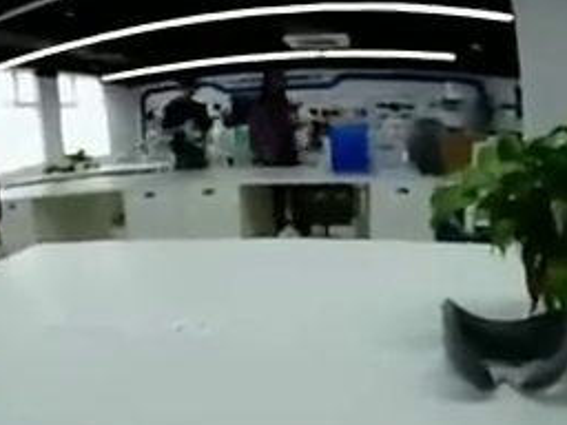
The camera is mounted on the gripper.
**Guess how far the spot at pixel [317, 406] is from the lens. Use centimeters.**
roughly 45.8 cm

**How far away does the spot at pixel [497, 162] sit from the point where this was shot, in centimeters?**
roughly 59.8 cm

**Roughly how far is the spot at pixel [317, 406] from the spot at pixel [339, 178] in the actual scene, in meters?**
roughly 2.385 m

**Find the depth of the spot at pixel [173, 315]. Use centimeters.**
roughly 70.4 cm

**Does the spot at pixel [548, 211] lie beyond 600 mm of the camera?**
no

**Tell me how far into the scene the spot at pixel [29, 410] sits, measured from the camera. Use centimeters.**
roughly 42.5 cm

